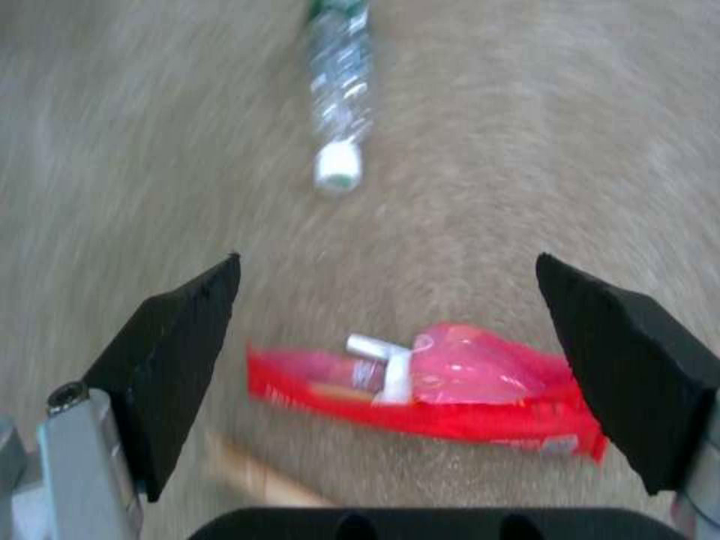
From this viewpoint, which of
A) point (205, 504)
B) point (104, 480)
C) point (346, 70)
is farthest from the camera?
point (346, 70)

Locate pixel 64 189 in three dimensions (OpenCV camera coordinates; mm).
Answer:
(-284, -57, 347)

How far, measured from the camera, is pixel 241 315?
0.974 ft

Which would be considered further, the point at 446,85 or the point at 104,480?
the point at 446,85

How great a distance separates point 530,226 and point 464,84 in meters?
0.129

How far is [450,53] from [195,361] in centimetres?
36.1

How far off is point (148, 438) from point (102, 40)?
0.470 m

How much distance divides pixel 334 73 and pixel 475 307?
207 millimetres

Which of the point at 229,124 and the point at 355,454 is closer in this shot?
the point at 355,454

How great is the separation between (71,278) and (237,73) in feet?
0.698

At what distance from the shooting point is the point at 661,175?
314 mm

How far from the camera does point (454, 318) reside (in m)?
0.286

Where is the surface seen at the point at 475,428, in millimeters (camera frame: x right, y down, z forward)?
(81, 85, 258)

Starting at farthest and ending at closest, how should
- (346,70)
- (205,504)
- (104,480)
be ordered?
1. (346,70)
2. (205,504)
3. (104,480)

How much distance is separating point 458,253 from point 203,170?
24.2cm

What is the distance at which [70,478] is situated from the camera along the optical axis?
61 mm

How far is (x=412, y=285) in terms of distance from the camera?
11.69 inches

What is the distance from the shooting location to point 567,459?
25.1 centimetres

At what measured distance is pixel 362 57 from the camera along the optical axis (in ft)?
1.205

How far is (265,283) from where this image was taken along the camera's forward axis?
0.999 feet

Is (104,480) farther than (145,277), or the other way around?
(145,277)

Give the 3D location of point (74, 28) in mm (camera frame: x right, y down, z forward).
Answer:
(-331, -209, 420)

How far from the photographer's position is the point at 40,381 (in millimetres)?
288
